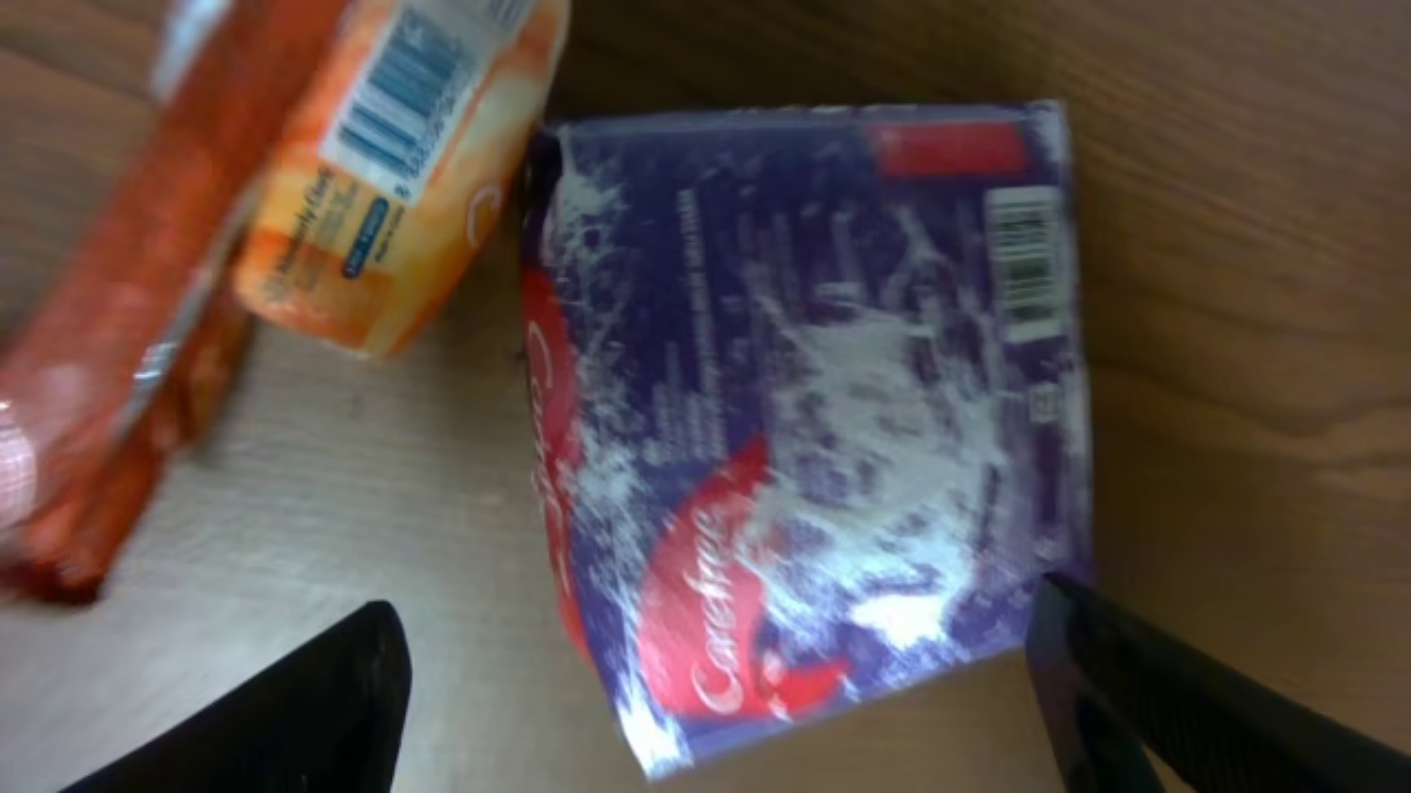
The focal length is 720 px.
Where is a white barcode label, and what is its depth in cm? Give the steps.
Location: (1021, 208)
Opposite edges: (1021, 187), (1030, 341)
Apparent size = √((1030 − 1021)² + (341 − 187)²) = 154 px
Physical size ≈ 3.2 cm
Depth = focal length × physical size ÷ apparent size = 720 × 3.2 ÷ 154 = 15.0 cm
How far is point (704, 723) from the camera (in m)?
0.135
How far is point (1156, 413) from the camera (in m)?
0.247
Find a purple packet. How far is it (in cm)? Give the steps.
Location: (810, 377)
Opposite edges: (789, 112), (830, 709)
Apparent size = √((830 − 789)² + (709 − 112)²) = 598 px
Physical size ≈ 11.7 cm
Depth = focal length × physical size ÷ apparent size = 720 × 11.7 ÷ 598 = 14.1 cm
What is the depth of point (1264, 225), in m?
0.257
